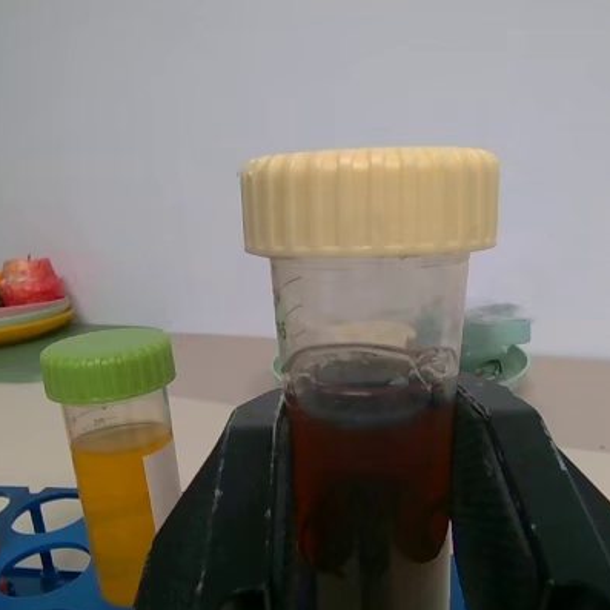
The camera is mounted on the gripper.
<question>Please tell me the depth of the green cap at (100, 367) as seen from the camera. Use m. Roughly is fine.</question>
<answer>About 0.15 meters.</answer>
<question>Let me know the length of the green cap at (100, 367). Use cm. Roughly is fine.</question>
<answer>About 3 centimeters.</answer>
